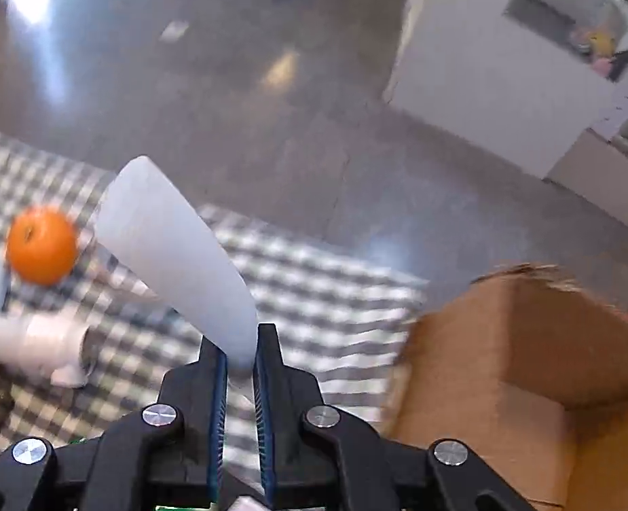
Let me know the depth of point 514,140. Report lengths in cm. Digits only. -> 118.3
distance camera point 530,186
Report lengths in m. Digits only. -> 1.233
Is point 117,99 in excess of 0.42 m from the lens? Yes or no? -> Yes.
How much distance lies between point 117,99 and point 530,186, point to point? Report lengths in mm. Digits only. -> 1299
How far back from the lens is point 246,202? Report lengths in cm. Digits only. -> 95.6
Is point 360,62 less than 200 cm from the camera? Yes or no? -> Yes.
